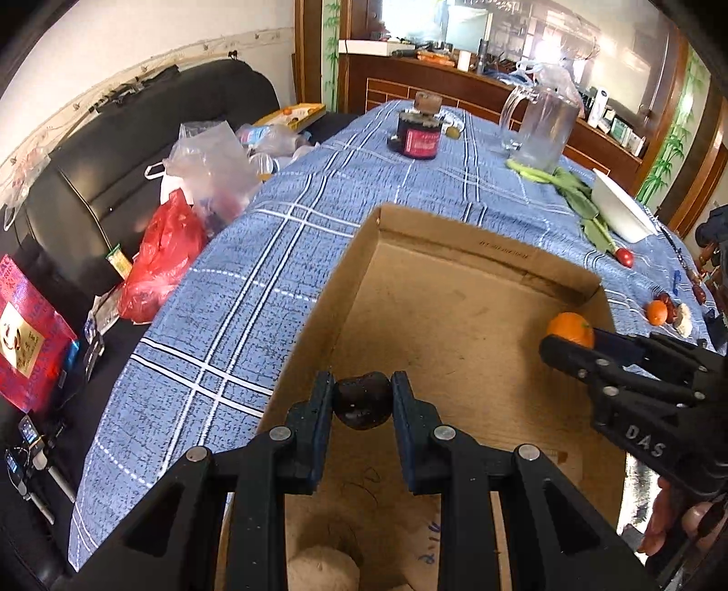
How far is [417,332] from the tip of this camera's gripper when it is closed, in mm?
63

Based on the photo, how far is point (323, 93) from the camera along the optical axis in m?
1.111

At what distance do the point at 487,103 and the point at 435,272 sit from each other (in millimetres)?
873

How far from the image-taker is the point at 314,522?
0.365ft

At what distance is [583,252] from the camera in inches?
9.43

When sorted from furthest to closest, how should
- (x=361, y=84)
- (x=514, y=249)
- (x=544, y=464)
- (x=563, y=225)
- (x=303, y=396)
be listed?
(x=361, y=84), (x=563, y=225), (x=514, y=249), (x=303, y=396), (x=544, y=464)

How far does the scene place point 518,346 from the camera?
176 mm

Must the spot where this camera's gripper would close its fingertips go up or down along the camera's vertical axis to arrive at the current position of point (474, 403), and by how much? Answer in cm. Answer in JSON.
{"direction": "down", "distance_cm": 2.4}

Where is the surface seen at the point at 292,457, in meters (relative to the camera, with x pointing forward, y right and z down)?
(0.069, -0.020, 0.043)

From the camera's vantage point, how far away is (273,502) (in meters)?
0.049

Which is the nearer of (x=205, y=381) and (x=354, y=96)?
(x=205, y=381)

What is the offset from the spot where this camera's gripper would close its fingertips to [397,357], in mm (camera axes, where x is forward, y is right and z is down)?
(38, 21, -3)

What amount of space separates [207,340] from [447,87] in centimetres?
102.6

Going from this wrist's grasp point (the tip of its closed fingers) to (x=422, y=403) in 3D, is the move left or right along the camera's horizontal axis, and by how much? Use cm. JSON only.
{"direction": "right", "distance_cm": 2.1}

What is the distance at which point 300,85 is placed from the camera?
101.7cm

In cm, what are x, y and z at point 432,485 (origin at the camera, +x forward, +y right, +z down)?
(6.2, 1.9, 4.8)

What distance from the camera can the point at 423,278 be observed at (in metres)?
0.206

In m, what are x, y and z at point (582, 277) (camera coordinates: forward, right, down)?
(0.178, 0.182, -0.023)

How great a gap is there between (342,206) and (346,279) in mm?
104

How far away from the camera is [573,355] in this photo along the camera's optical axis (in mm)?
120

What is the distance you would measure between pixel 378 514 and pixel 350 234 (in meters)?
0.204

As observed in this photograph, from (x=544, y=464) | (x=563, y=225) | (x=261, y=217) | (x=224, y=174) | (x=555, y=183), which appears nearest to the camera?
(x=544, y=464)

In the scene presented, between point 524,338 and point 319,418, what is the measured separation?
0.164 metres

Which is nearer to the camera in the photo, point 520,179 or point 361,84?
point 520,179

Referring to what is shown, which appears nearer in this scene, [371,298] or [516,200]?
[371,298]

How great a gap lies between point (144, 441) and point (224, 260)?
0.146m

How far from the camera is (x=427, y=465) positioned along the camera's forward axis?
66 mm
